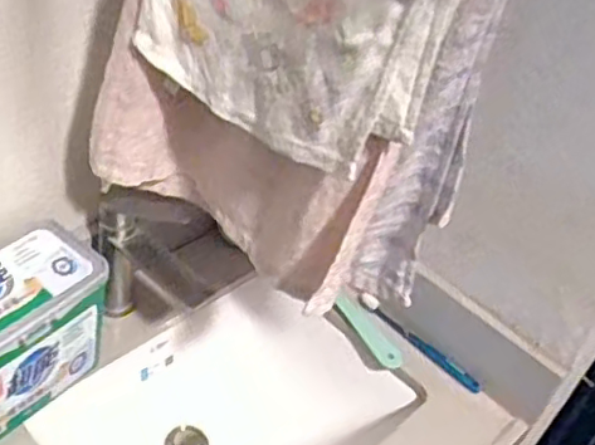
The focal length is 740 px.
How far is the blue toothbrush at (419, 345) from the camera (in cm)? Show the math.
Edges: (360, 297), (480, 391)
Physical size across the view ≈ 20.2 cm
Size in pixels = √((480 − 360)² + (391 − 297)²) = 152 px
Distance = focal length × physical size / size in pixels = 740 × 20.2 / 152 = 98.3 cm
